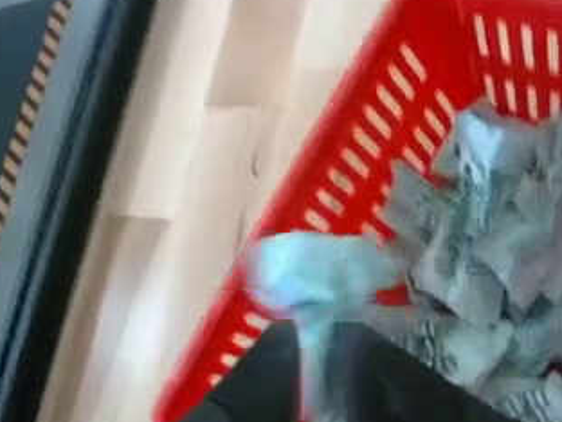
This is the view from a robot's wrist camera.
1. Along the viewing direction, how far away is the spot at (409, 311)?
about 180 mm
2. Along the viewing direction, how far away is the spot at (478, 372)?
about 159 mm
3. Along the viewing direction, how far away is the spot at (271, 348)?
about 91 mm
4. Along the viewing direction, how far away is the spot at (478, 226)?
about 154 mm
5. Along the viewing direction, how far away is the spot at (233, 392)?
about 74 mm
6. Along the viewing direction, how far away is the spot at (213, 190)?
about 255 mm
